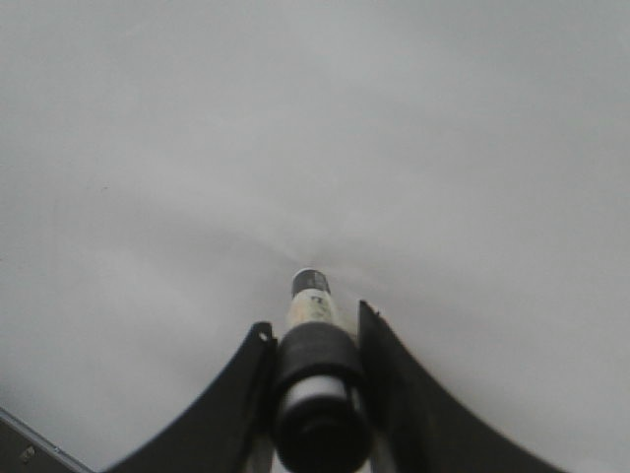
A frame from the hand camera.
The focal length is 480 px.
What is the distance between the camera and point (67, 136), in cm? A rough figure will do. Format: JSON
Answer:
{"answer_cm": 26}
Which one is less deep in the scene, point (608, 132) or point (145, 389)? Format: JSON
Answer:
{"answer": "point (608, 132)"}
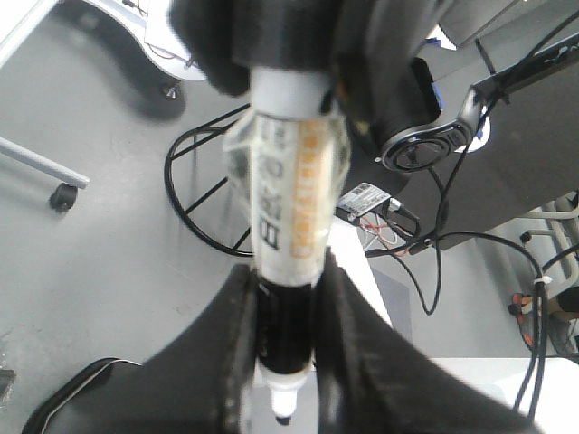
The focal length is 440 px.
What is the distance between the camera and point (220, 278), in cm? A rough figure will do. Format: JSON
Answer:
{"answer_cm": 127}
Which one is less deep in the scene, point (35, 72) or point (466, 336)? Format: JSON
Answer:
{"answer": "point (35, 72)"}
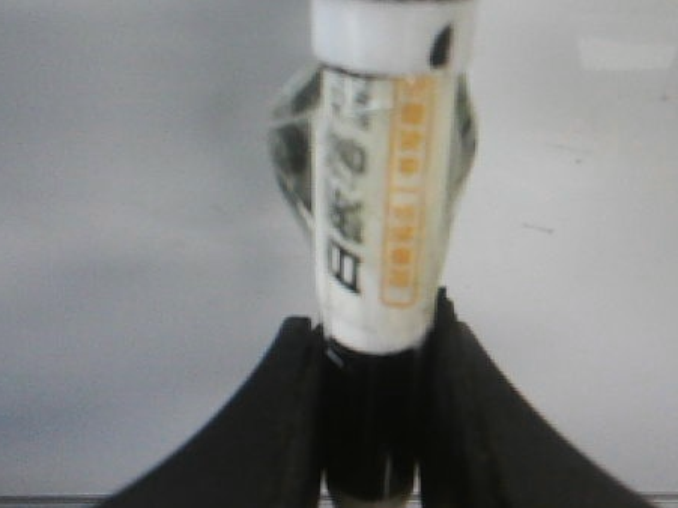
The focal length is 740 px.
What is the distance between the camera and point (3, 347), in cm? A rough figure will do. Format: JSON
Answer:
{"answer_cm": 20}
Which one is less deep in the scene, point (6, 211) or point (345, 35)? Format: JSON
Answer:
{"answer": "point (345, 35)"}
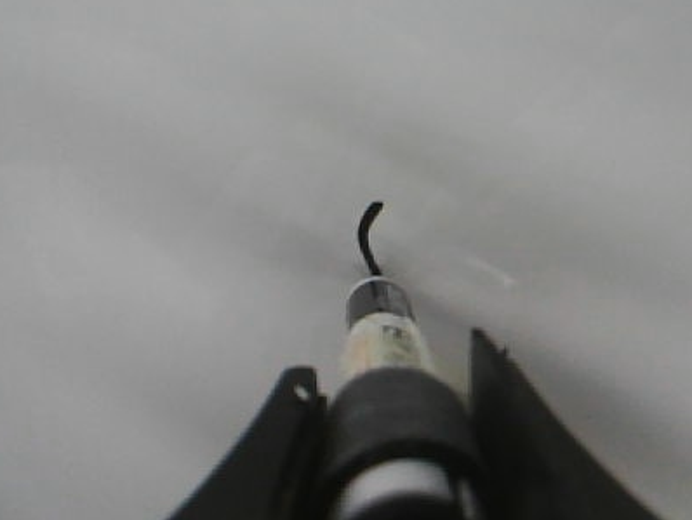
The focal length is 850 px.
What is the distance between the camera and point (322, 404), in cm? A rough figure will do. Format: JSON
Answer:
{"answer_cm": 11}
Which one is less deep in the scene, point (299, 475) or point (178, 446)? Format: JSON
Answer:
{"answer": "point (299, 475)"}
